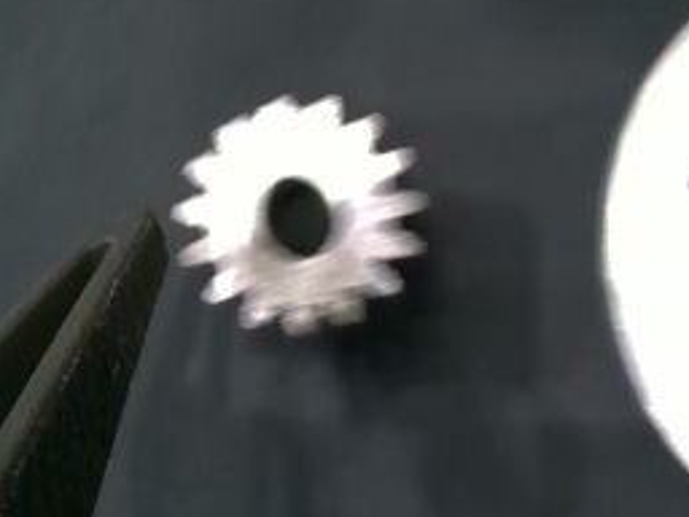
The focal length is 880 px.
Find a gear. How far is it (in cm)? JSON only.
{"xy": [270, 246], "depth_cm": 16.2}
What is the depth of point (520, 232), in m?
0.18
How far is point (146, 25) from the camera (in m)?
0.18
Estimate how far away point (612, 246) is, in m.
0.18
